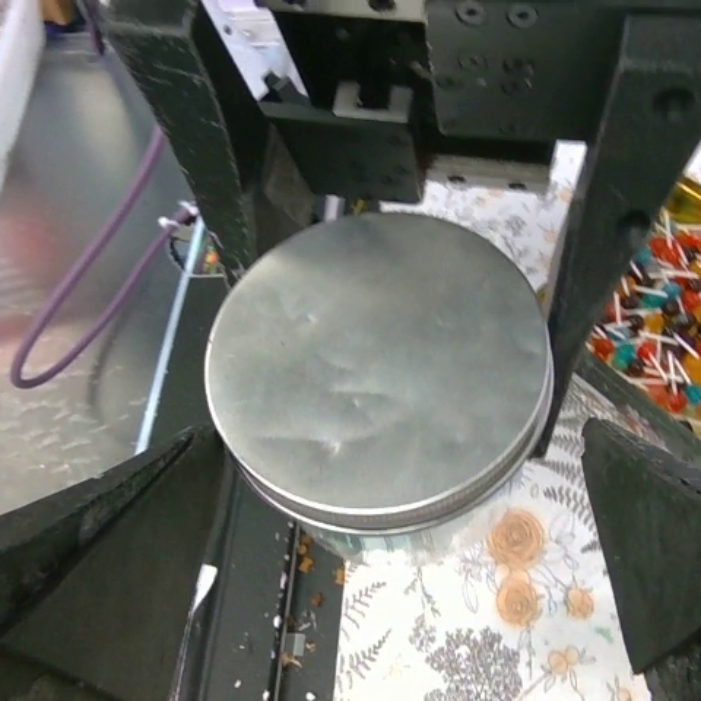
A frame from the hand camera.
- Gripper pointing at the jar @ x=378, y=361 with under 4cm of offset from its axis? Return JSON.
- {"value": true}
